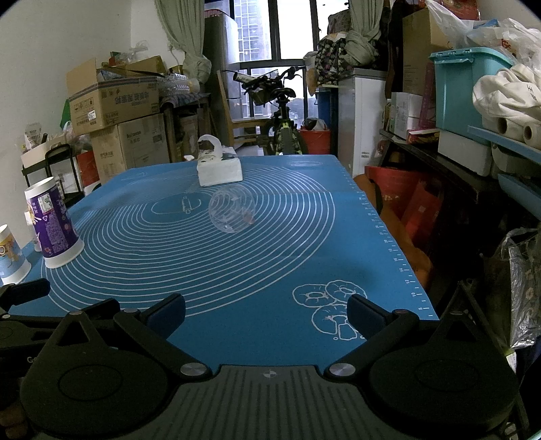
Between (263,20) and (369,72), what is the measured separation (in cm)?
222.7

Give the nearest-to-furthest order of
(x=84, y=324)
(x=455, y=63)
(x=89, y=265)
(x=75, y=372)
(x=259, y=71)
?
1. (x=75, y=372)
2. (x=84, y=324)
3. (x=89, y=265)
4. (x=455, y=63)
5. (x=259, y=71)

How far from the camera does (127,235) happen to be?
0.34 metres

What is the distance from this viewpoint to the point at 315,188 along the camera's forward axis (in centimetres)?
45.6

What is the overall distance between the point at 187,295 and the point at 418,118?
3.449 ft

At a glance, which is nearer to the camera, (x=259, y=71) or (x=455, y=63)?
(x=455, y=63)

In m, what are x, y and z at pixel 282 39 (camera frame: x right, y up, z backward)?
(0.128, 2.490, -2.480)

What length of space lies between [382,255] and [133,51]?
2.12m

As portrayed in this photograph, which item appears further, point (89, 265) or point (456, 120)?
point (456, 120)

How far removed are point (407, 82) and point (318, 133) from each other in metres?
1.23

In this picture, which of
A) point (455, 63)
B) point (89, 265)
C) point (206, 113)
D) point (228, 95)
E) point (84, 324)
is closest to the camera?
point (84, 324)

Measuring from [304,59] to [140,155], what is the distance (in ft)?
7.86

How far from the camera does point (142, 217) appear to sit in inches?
15.46

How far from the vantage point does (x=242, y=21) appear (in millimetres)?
2353

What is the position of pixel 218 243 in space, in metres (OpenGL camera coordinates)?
(-0.066, -0.009, -0.310)

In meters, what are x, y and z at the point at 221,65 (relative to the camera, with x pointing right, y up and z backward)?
(-0.501, 1.692, -2.058)

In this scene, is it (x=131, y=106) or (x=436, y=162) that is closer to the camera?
(x=436, y=162)

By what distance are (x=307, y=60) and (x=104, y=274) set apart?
3046mm

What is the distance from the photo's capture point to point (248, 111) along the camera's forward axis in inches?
119.47

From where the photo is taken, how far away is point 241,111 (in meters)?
2.85

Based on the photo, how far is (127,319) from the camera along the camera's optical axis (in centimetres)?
7.5

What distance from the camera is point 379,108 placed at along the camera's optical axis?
1.30 m

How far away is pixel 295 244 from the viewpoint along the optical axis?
0.983 ft
